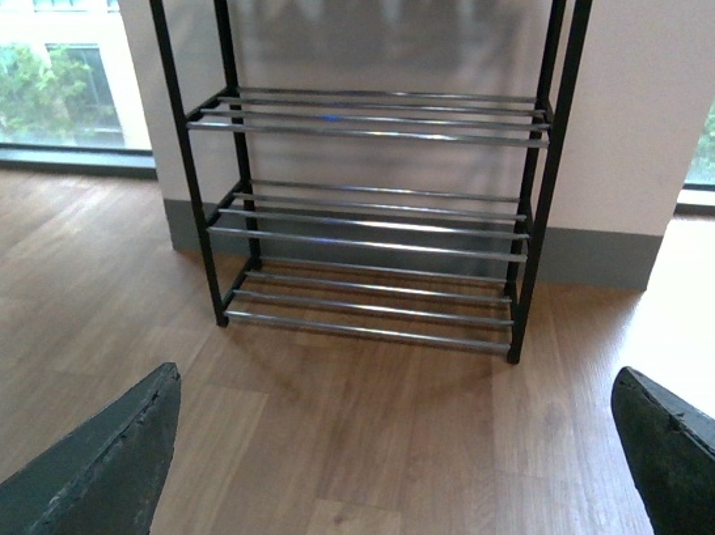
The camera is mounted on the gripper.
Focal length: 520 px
[request] how about the surface at (274, 304), is it farther than 48 centimeters from the camera
Options: No | Yes
[reply] Yes
[request] how about the surface at (335, 294), is it farther than 200 centimeters from the camera
Options: Yes | No
[reply] No
[request] how about the surface at (414, 279), is it farther than 230 centimeters from the camera
Options: No | Yes
[reply] No
[request] how about the surface at (663, 408), is it farther than 14 centimeters from the camera
Options: Yes | No
[reply] No
